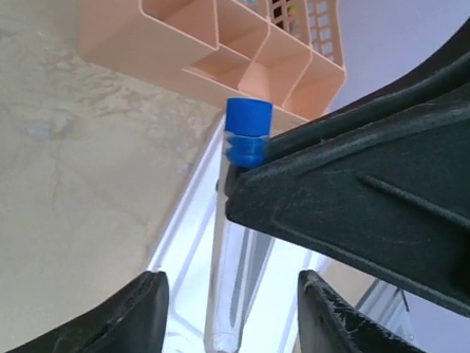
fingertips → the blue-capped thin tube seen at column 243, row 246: 0.023 metres
